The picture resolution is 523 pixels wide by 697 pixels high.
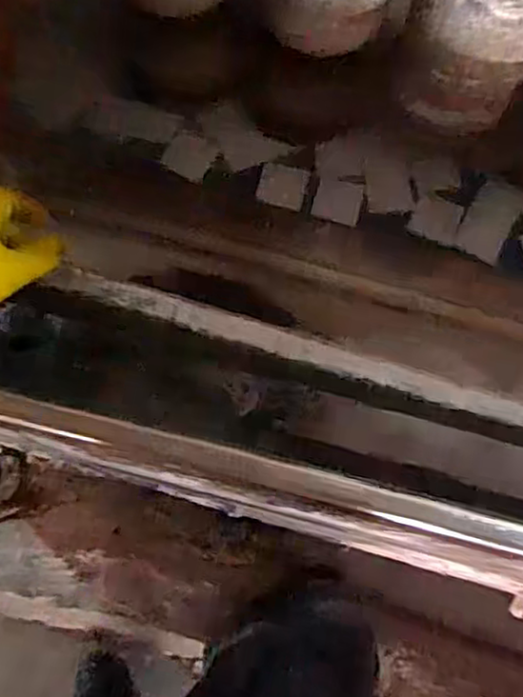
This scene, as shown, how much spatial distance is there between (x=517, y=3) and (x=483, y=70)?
0.237ft

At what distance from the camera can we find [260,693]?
2.166ft

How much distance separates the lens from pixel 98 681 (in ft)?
3.460

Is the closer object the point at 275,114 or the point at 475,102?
the point at 475,102

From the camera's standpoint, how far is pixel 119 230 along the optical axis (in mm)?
651

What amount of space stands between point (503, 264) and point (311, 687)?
17.49 inches

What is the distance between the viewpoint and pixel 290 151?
671 mm

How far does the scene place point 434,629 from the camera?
1.057m

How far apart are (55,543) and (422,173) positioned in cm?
76.9

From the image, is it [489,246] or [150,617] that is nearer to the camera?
[489,246]

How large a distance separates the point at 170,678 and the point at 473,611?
1.563 ft

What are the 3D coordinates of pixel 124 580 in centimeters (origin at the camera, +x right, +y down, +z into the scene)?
(-19.9, 33.4, 98.3)

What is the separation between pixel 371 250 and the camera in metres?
0.665

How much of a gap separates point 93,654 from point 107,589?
0.490ft

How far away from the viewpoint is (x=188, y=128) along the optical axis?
25.71 inches

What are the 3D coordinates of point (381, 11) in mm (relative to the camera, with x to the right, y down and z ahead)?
(97, -272, 533)

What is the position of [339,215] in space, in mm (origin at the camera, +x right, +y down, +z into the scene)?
(77, -133, 664)

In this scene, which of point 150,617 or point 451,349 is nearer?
point 451,349

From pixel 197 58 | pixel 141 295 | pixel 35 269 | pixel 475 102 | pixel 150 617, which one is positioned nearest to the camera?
pixel 35 269

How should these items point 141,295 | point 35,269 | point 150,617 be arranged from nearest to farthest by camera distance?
point 35,269, point 141,295, point 150,617

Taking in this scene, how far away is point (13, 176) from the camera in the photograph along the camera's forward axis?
67.0 cm

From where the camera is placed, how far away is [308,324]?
26.52 inches

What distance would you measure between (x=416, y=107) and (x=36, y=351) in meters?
0.607
